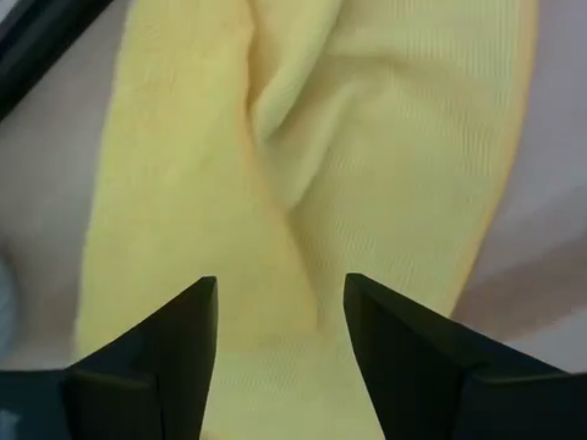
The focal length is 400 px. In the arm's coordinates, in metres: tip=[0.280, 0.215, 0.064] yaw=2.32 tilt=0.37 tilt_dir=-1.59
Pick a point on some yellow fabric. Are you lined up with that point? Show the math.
Yellow fabric: pixel (310, 139)
Going straight down, the gripper lands at: (307, 252)
Gap right in the picture ~ 0.000 m
Gap up in the picture ~ 0.049 m
Picture right, in the arm's axes = (cos(yaw), sin(yaw)) = (cos(2.32), sin(2.32)) = (-0.681, 0.732)
Picture up, in the arm's axes = (-sin(yaw), cos(yaw)) = (-0.732, -0.681)
Move = gap right * picture right + gap up * picture up = 0.000 * (-0.681, 0.732) + 0.049 * (-0.732, -0.681) = (-0.036, -0.033) m
Goal = tip + move = (0.280, 0.215) + (-0.036, -0.033) = (0.244, 0.182) m
Length of the move = sqrt((-0.036)**2 + (-0.033)**2) = 0.049 m
Lined up (within 0.02 m)? 0.049 >= 0.02, so no
